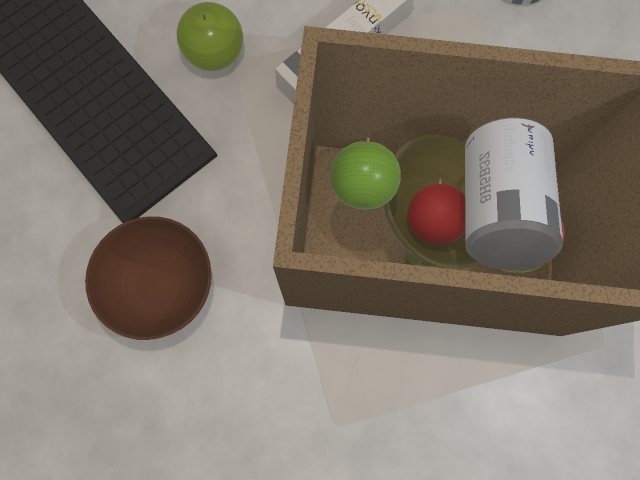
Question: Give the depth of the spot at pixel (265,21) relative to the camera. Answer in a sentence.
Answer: The spot at pixel (265,21) has a depth from the camera of 73.8 centimeters.

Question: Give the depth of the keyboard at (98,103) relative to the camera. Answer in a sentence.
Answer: The keyboard at (98,103) has a depth from the camera of 69.4 centimeters.

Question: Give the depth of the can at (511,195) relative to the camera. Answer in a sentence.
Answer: The can at (511,195) has a depth from the camera of 46.1 centimeters.

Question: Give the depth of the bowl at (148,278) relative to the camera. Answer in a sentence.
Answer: The bowl at (148,278) has a depth from the camera of 65.7 centimeters.

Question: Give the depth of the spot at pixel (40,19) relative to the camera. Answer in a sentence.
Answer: The spot at pixel (40,19) has a depth from the camera of 71.6 centimeters.

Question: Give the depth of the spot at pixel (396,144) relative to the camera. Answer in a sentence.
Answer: The spot at pixel (396,144) has a depth from the camera of 66.7 centimeters.

